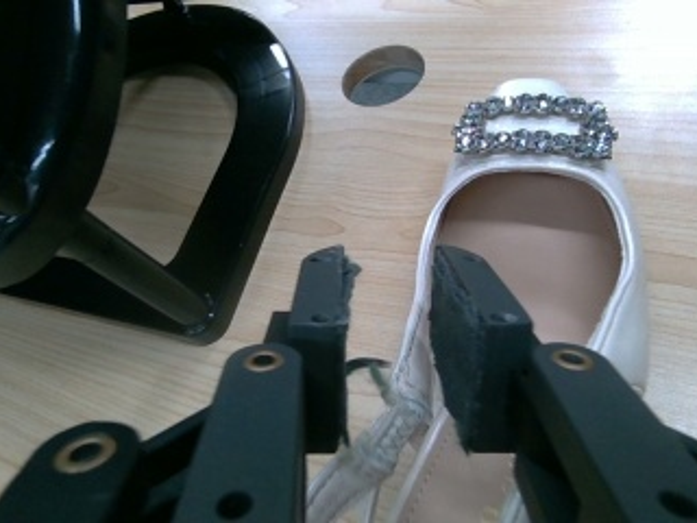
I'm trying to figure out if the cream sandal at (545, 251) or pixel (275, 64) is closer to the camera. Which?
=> cream sandal at (545, 251)
